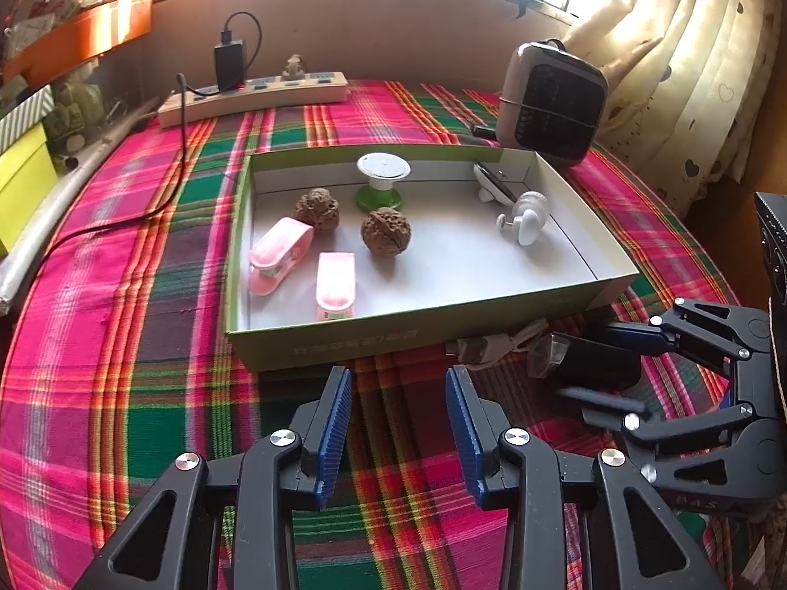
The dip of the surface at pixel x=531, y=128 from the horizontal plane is 85°.
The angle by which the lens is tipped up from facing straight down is 38°.
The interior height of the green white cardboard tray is 36 millimeters.
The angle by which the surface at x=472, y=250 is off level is 1°.
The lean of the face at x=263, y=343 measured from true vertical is 1°.
